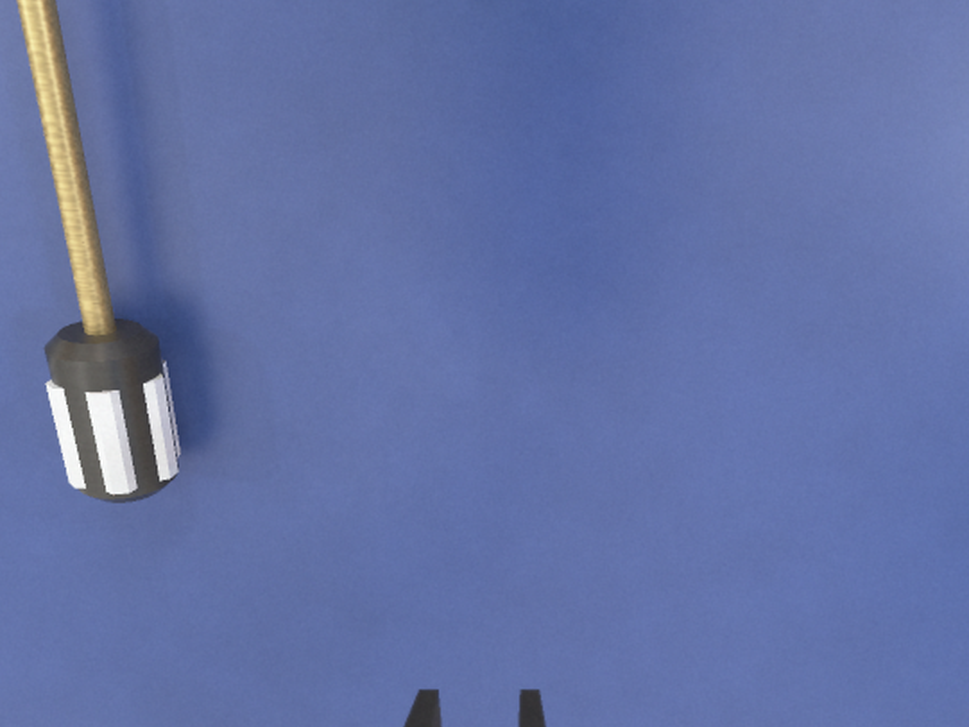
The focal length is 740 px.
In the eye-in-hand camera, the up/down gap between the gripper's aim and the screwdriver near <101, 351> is 1.0 inches up.
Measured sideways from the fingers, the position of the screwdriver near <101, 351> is 3.4 inches left.
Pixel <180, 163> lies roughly 5.2 inches from the fingertips.
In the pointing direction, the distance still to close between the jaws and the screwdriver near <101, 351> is 2.9 inches.
